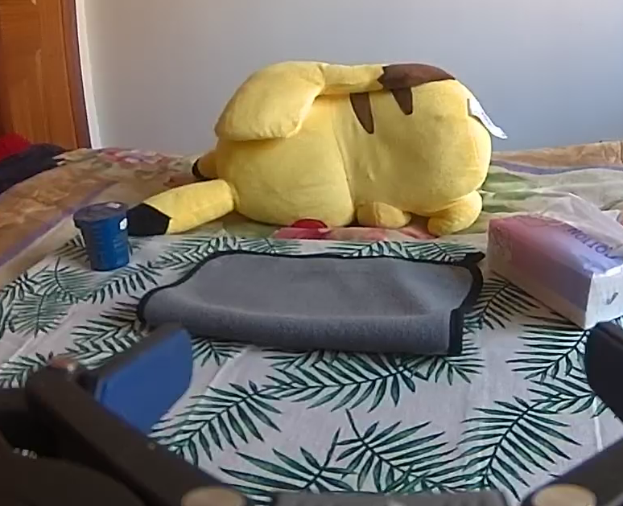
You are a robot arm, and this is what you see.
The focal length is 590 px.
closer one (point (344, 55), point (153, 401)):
point (153, 401)
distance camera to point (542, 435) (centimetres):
35.3
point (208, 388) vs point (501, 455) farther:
point (208, 388)
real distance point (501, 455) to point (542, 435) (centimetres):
3.4
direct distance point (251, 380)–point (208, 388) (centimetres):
3.3
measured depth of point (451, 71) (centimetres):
163.6
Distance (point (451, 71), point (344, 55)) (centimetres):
32.6
